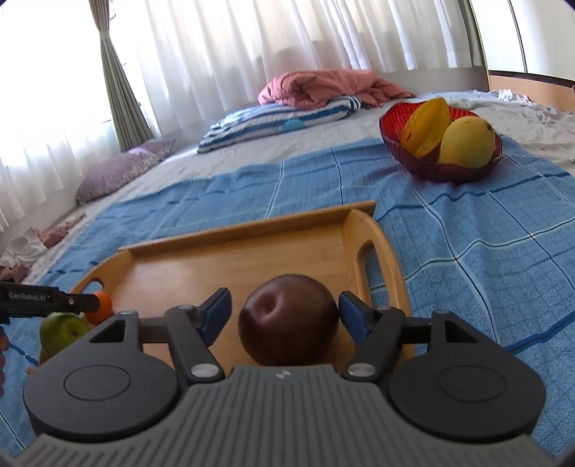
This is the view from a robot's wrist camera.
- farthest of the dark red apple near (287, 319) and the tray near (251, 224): The tray.
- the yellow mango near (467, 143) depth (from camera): 293mm.
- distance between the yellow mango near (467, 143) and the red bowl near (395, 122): 156mm.
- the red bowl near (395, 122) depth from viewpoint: 420mm.
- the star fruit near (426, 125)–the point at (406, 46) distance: 1312mm.
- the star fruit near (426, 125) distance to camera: 367mm.
